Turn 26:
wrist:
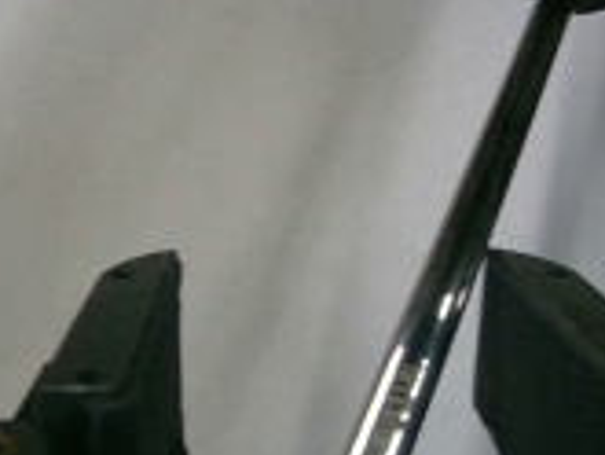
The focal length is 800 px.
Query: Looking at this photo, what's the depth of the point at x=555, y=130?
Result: 19.0 cm
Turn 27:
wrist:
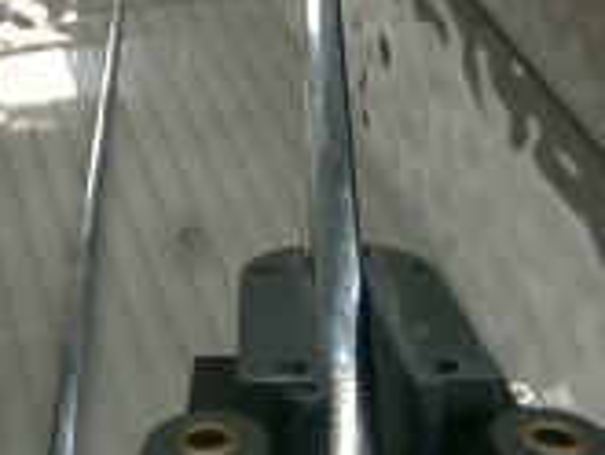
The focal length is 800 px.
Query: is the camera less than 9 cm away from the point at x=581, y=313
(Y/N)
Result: N
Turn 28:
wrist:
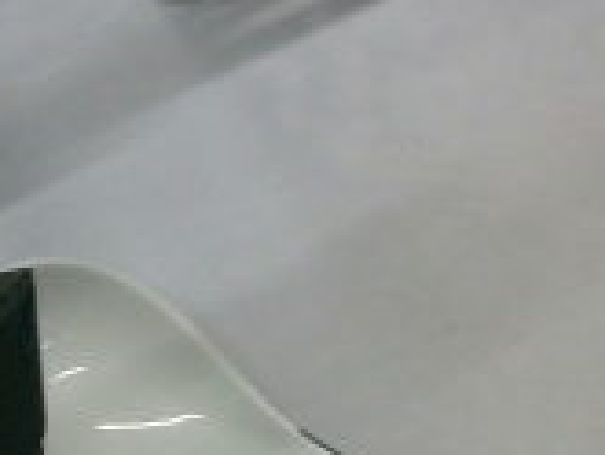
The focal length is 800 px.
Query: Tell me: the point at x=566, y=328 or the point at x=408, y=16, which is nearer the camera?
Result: the point at x=566, y=328
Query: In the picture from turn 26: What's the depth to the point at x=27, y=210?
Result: 18.0 cm
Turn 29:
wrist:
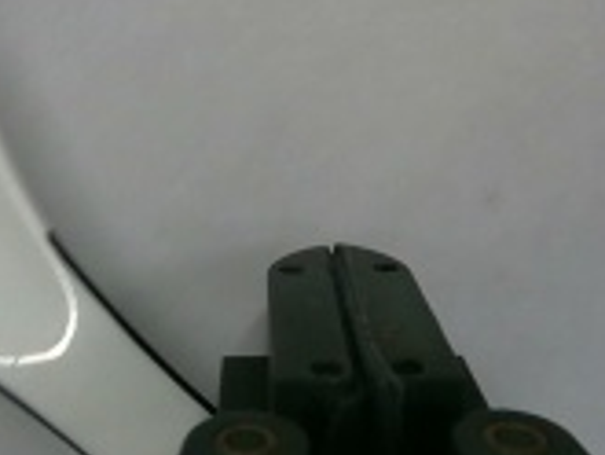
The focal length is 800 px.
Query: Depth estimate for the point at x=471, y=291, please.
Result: 11.7 cm
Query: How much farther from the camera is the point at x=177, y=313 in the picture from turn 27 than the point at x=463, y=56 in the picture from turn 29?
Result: 10.4 cm
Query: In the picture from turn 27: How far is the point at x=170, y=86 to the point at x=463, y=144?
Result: 10.9 cm
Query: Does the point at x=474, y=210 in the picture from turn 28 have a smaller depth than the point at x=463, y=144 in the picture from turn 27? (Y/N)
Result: Y
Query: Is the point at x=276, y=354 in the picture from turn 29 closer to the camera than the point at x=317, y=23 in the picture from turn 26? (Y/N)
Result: Y
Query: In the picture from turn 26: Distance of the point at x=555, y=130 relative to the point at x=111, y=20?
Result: 11.3 cm
